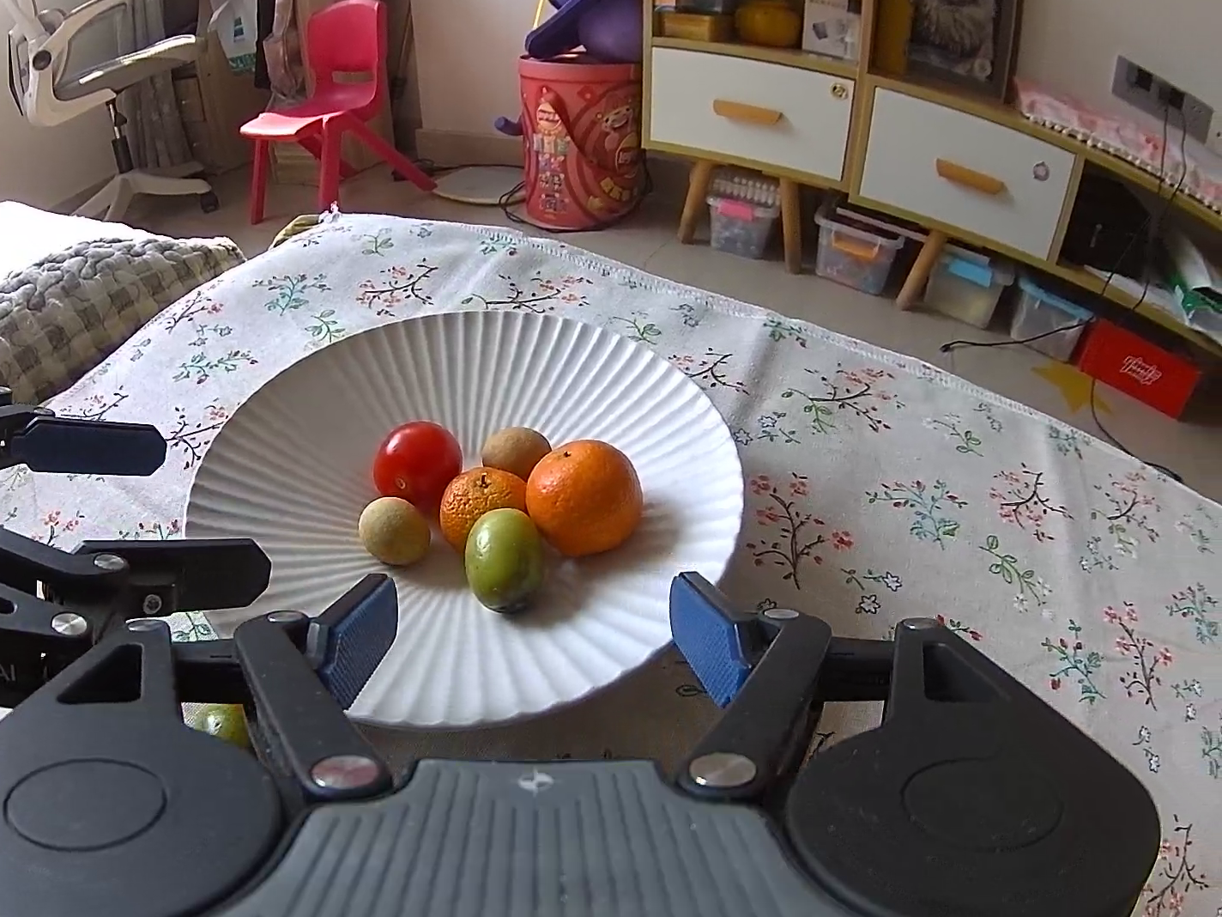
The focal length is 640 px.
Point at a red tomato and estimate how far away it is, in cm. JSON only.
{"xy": [416, 460], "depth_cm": 24.1}
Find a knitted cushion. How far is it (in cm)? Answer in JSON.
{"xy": [50, 299], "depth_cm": 36.3}
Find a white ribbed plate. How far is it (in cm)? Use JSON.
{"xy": [625, 367], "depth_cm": 27.9}
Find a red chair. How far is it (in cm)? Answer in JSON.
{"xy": [333, 84], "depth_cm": 131.5}
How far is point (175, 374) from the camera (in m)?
0.342
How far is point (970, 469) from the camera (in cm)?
27.6
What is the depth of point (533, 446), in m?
0.254
